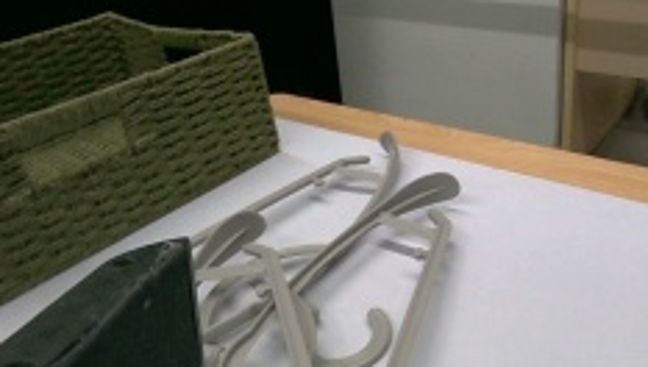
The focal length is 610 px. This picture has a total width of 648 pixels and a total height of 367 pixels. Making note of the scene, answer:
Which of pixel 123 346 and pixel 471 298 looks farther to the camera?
pixel 471 298

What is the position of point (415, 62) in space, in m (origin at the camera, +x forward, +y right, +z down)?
(1.773, 0.272, -0.352)

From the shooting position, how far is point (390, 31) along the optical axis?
1.781 metres

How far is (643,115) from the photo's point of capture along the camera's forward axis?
1880 millimetres

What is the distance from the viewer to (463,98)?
5.659 ft

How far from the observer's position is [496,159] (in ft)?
1.899

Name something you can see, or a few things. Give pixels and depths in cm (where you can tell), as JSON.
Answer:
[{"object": "hangers", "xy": [312, 296]}, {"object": "basket", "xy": [6, 170], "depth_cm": 46.0}]

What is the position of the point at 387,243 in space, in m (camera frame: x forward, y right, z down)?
(0.461, 0.050, 0.046)

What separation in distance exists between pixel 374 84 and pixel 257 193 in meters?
1.399

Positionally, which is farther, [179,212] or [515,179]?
[179,212]

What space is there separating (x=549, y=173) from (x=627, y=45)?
3.417 feet

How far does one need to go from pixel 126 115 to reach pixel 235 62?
11.3 cm

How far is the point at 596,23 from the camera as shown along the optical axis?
4.627 feet

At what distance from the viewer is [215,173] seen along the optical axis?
586 mm

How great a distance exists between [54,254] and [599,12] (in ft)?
4.367

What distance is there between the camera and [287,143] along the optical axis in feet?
2.150

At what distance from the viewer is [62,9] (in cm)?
120.9

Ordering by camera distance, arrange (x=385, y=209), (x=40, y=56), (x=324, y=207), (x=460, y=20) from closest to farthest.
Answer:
(x=385, y=209) → (x=324, y=207) → (x=40, y=56) → (x=460, y=20)
